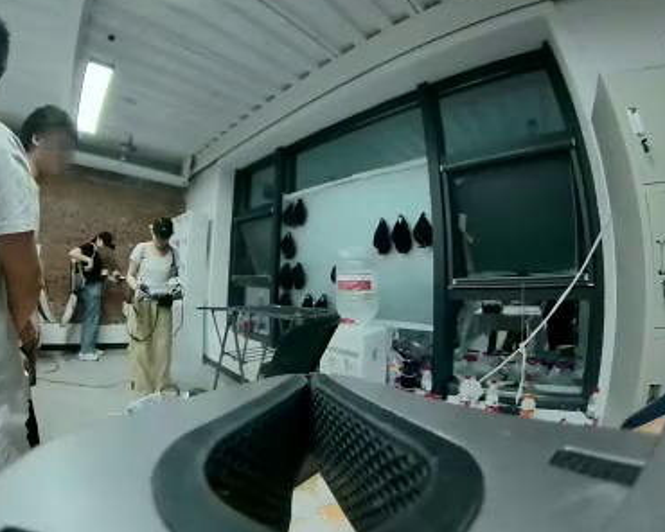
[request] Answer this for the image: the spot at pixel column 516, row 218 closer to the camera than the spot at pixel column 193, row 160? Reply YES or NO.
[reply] YES.
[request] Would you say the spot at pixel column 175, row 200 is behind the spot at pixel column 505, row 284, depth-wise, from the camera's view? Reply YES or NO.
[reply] YES.
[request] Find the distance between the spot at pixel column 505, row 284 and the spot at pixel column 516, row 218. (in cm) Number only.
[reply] 50
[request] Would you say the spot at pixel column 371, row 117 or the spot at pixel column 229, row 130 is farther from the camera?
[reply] spot at pixel column 229, row 130
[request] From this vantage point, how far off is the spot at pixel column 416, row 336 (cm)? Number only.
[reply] 225
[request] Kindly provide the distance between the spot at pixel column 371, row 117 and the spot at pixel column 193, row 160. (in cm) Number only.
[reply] 356
